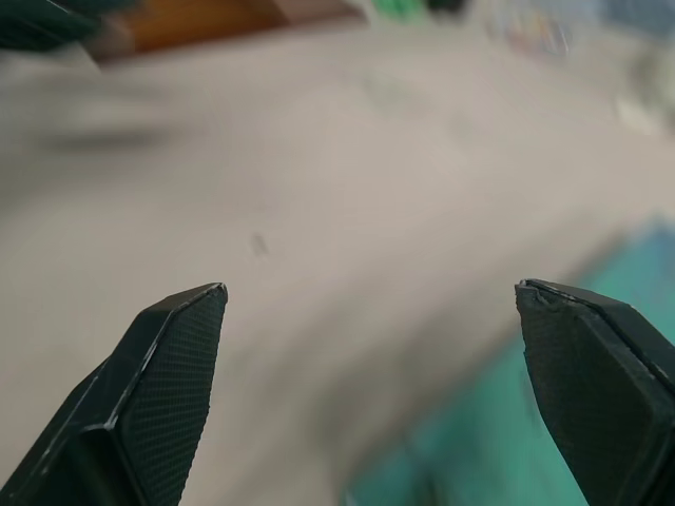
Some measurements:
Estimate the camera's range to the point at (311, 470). Maybe 15.1 cm.
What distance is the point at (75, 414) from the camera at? Somewhere near 5.9 cm.
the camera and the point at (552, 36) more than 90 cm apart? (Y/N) N
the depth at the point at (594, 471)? Close to 6.9 cm.
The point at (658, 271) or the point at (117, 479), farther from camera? Looks like the point at (658, 271).
